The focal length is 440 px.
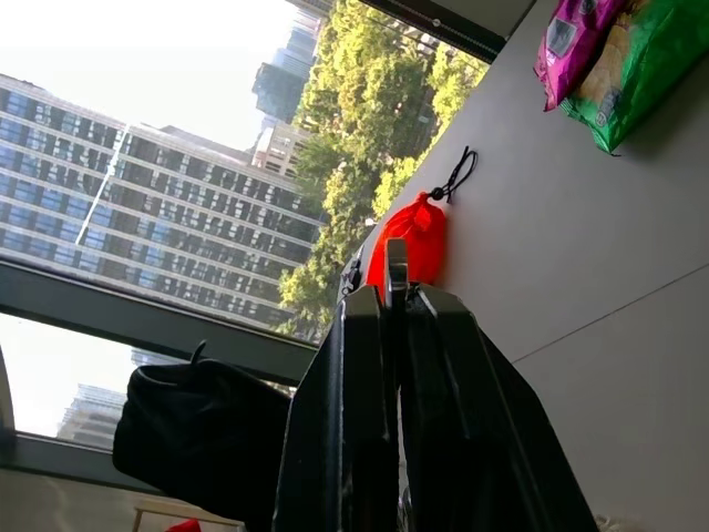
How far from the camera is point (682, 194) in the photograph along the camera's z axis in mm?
242

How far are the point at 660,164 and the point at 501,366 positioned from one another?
0.873 ft

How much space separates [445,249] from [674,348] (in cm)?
29.8

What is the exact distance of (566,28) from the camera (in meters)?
0.32

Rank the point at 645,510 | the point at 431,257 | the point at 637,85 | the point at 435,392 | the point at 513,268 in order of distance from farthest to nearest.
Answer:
1. the point at 431,257
2. the point at 513,268
3. the point at 637,85
4. the point at 645,510
5. the point at 435,392

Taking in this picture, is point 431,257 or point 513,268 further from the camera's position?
point 431,257

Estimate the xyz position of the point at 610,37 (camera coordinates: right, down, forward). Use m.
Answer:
(0.167, -0.152, 0.283)

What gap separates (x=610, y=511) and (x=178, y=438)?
83.2 cm

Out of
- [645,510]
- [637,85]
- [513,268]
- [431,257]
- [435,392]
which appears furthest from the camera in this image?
[431,257]

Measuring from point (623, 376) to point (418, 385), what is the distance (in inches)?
8.72

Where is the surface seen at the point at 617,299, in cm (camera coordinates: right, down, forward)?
(15.5, 1.4, 25.7)

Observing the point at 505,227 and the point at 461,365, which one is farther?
the point at 505,227

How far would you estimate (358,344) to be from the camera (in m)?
0.07

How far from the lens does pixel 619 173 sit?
29.2 cm

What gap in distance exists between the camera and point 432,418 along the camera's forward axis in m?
0.06

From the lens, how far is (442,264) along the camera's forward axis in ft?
1.64

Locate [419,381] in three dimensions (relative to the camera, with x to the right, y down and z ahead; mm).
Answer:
(10, 16, 66)

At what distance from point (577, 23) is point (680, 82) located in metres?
0.08

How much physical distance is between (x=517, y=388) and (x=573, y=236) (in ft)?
0.92

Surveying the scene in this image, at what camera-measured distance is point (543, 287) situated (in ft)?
1.06

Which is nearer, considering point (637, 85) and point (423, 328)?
point (423, 328)

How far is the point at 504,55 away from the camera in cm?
52.8

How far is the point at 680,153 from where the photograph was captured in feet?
0.83
